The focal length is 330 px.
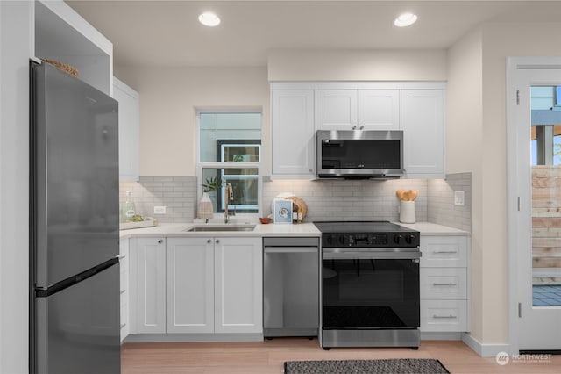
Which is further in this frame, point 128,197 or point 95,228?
point 128,197

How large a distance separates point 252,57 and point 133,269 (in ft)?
7.27

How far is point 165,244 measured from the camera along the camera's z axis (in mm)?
2766

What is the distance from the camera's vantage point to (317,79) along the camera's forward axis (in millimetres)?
3074

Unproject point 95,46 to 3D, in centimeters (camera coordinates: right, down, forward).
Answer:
(-106, -80, 190)

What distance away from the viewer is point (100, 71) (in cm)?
201

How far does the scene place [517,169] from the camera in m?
2.55

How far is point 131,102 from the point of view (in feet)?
10.6

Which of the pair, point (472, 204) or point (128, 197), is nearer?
point (472, 204)

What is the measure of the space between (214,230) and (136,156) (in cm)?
109

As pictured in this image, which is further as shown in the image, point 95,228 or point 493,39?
point 493,39

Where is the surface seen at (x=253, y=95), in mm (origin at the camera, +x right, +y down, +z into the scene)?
(-280, -960, 3471)

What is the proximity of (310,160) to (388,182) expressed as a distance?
936mm

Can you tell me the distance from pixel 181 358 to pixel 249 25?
2.66m

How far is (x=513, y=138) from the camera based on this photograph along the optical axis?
2551 mm

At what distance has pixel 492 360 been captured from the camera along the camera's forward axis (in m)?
2.50

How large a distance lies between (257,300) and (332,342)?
0.70 meters

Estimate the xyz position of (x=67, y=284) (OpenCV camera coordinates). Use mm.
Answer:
(-873, 396, 1354)

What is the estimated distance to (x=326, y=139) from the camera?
2967 mm

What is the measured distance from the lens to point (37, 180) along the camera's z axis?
1.22m

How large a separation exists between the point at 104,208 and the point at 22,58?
0.71 meters

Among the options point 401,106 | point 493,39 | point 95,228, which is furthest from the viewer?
point 401,106

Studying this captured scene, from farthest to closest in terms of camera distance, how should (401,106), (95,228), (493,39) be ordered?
(401,106) > (493,39) > (95,228)
